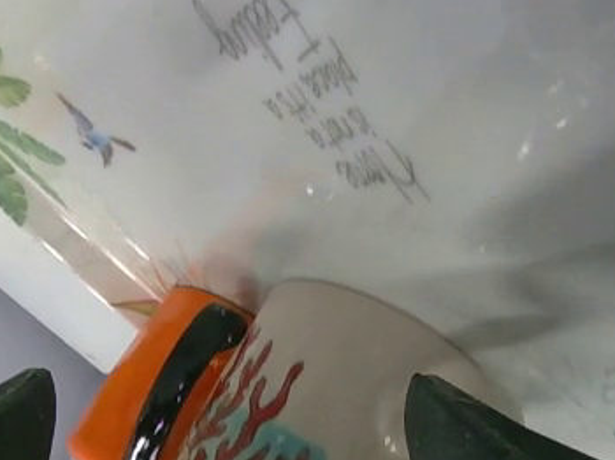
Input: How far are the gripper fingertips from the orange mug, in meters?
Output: 0.117
